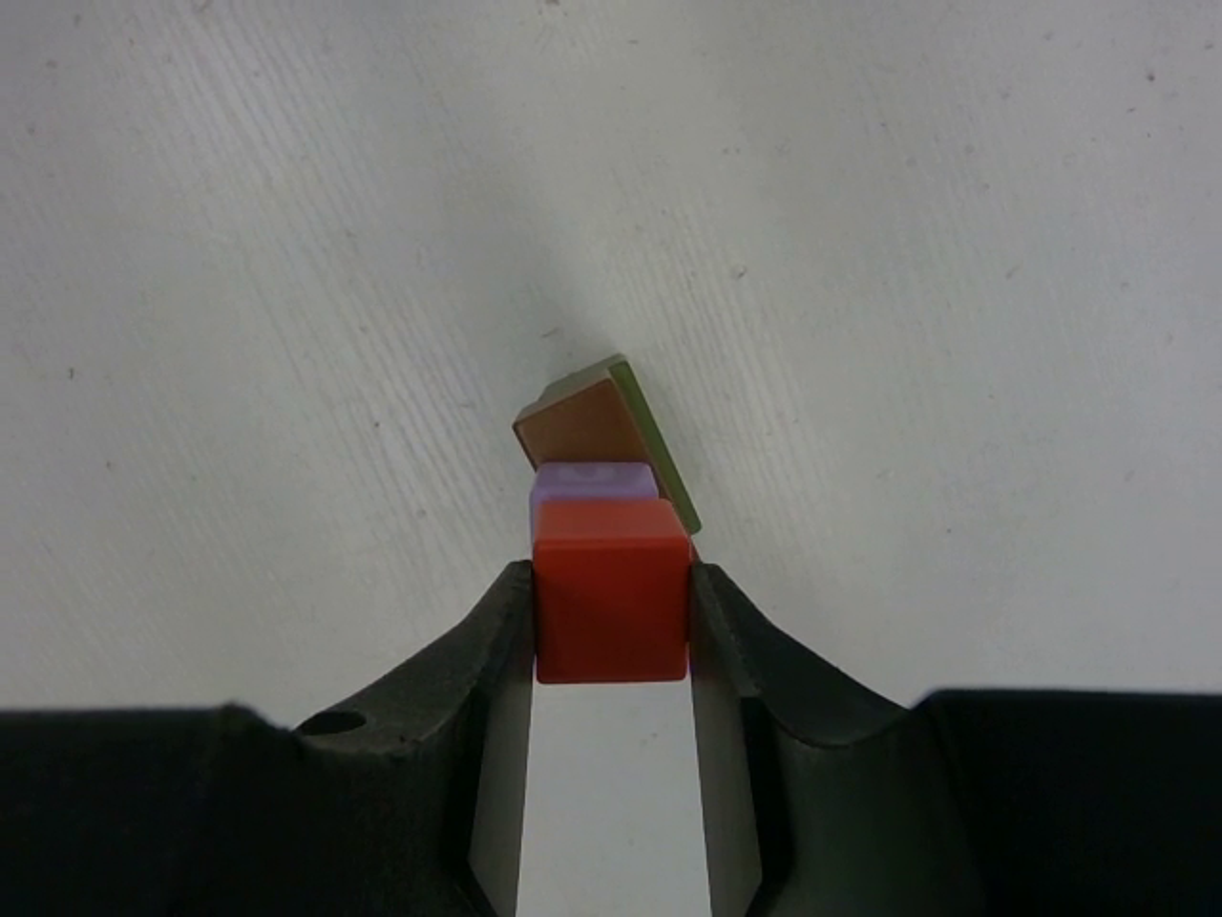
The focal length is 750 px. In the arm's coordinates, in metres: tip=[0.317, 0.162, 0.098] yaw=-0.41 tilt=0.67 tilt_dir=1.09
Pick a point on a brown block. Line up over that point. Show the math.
Brown block: at (579, 419)
Where the gripper would land: (619, 560)
Gap right in the image: about -0.008 m
Gap up in the image: about 0.019 m
Image right, in the arm's axes = (cos(yaw), sin(yaw)) = (cos(-0.41), sin(-0.41)) = (0.917, -0.399)
Image up, in the arm's axes = (-sin(yaw), cos(yaw)) = (0.399, 0.917)
Move = gap right * image right + gap up * image up = -0.008 * (0.917, -0.399) + 0.019 * (0.399, 0.917) = (0.000, 0.021) m
Target = tip + move = (0.317, 0.162) + (0.000, 0.021) = (0.317, 0.183) m
Distance to move = sqrt(0.000^2 + 0.021^2) = 0.021 m
Lined up before the move (within 0.02 m)? 0.021 >= 0.02, so no
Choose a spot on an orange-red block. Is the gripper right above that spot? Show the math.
Orange-red block: at (611, 614)
Where the gripper would land: (619, 560)
Gap right in the image: about -0.002 m
Gap up in the image: about -0.007 m
Image right, in the arm's axes = (cos(yaw), sin(yaw)) = (cos(-0.41), sin(-0.41)) = (0.917, -0.399)
Image up, in the arm's axes = (-sin(yaw), cos(yaw)) = (0.399, 0.917)
Move = gap right * image right + gap up * image up = -0.002 * (0.917, -0.399) + (-0.007) * (0.399, 0.917) = (-0.005, -0.006) m
Target = tip + move = (0.317, 0.162) + (-0.005, -0.006) = (0.312, 0.156) m
Distance to move = sqrt((-0.005)^2 + (-0.006)^2) = 0.008 m
Lined up (within 0.02 m)? 0.008 < 0.02, so yes
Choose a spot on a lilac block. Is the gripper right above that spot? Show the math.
Lilac block: at (590, 486)
Where the gripper would land: (619, 560)
Gap right in the image: about -0.006 m
Gap up in the image: about 0.008 m
Image right, in the arm's axes = (cos(yaw), sin(yaw)) = (cos(-0.41), sin(-0.41)) = (0.917, -0.399)
Image up, in the arm's axes = (-sin(yaw), cos(yaw)) = (0.399, 0.917)
Move = gap right * image right + gap up * image up = -0.006 * (0.917, -0.399) + 0.008 * (0.399, 0.917) = (-0.002, 0.010) m
Target = tip + move = (0.317, 0.162) + (-0.002, 0.010) = (0.315, 0.172) m
Distance to move = sqrt((-0.002)^2 + 0.010^2) = 0.010 m
Lined up (within 0.02 m)? 0.010 < 0.02, so yes
